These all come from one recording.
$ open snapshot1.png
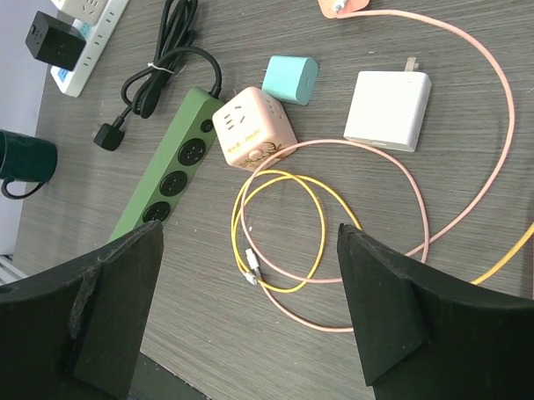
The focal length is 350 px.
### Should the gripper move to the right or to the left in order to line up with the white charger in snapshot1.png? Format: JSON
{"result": "right"}

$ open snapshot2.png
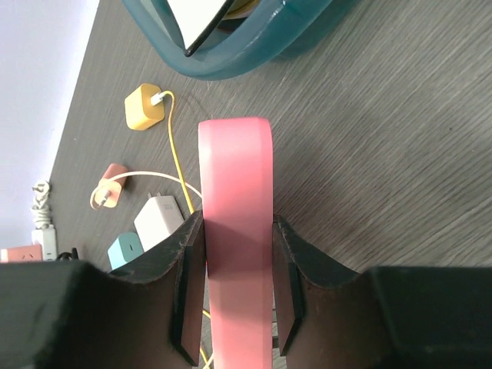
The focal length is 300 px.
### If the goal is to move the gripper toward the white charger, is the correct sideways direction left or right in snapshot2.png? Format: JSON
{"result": "left"}

